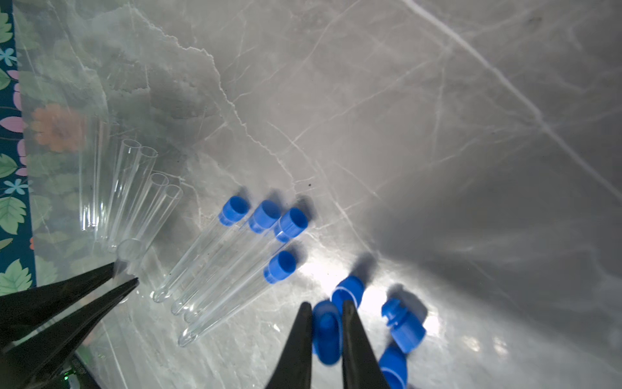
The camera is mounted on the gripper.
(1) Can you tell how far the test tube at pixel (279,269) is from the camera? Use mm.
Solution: I'd estimate 138 mm.
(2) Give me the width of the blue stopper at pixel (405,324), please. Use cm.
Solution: Just about 1.4 cm.
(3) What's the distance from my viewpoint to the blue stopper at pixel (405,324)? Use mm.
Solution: About 107 mm from the camera.
